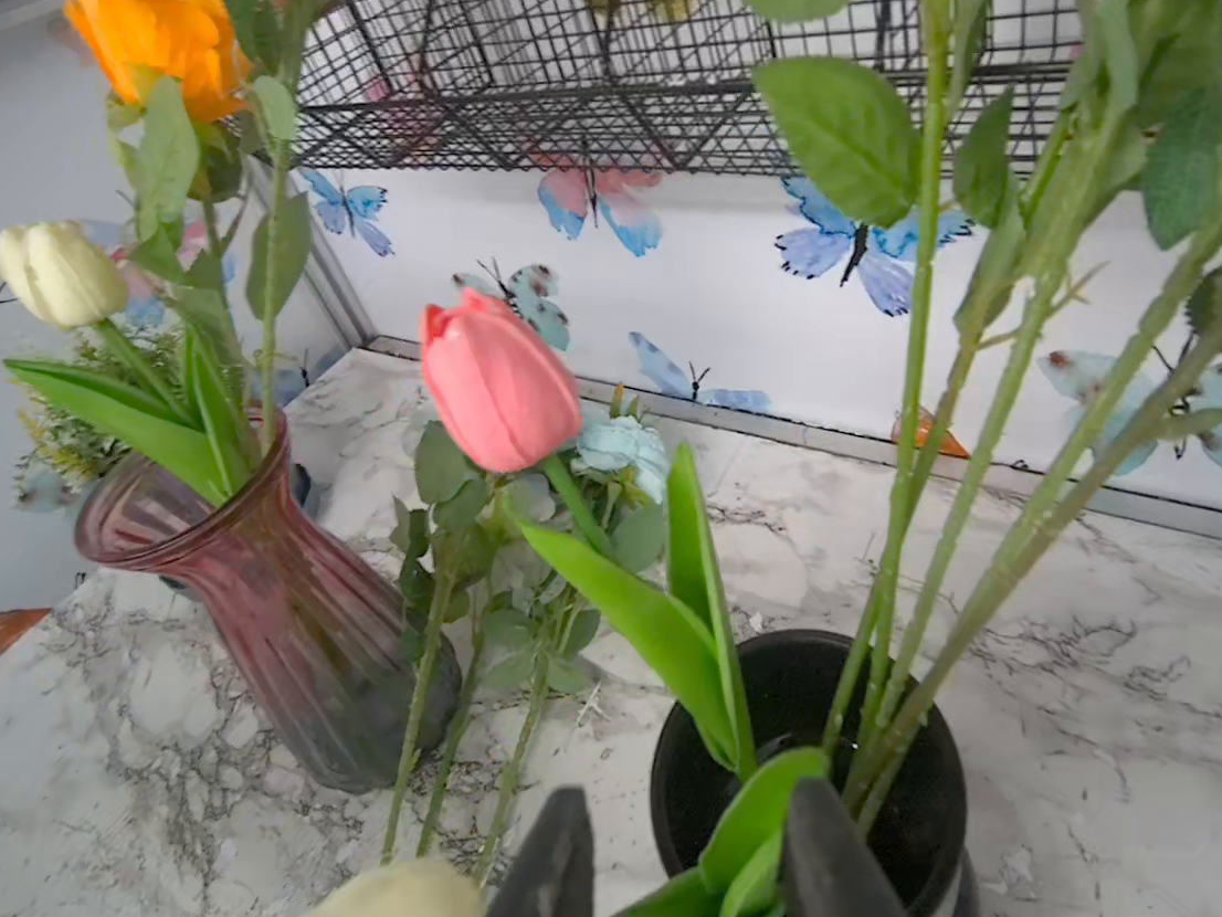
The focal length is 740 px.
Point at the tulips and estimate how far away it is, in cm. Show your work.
Position in the image: (499, 379)
Opposite edges: (448, 306), (545, 458)
Size in the image = sqrt((545 - 448)^2 + (458 - 306)^2) = 180 px
Real size: about 4.3 cm
Depth = focal length * real size / size in the image = 740 * 4.3 / 180 = 17.7 cm
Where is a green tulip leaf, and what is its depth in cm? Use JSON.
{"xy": [738, 852], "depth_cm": 16.0}
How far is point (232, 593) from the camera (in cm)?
35.7
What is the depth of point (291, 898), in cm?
41.6
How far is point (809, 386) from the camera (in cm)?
57.7
